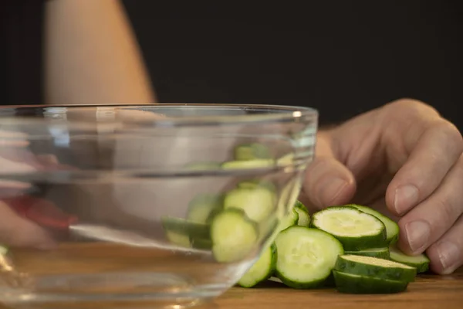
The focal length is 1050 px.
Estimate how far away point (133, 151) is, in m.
0.452
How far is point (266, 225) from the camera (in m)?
0.486
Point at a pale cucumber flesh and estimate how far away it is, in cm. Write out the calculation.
Pixel: (305, 256)
Opposite edges: (276, 269), (339, 242)
Apparent size = √((339 − 276)² + (269 − 242)²) = 69 px
Physical size ≈ 3.9 cm
Distance = focal length × physical size ÷ apparent size = 1050 × 3.9 ÷ 69 = 59.3 cm
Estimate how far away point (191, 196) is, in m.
0.460
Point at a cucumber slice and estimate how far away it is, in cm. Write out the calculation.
Pixel: (375, 268)
Opposite edges: (336, 262), (416, 274)
Apparent size = √((416 − 336)² + (274 − 262)²) = 81 px
Physical size ≈ 4.4 cm
Distance = focal length × physical size ÷ apparent size = 1050 × 4.4 ÷ 81 = 57.0 cm
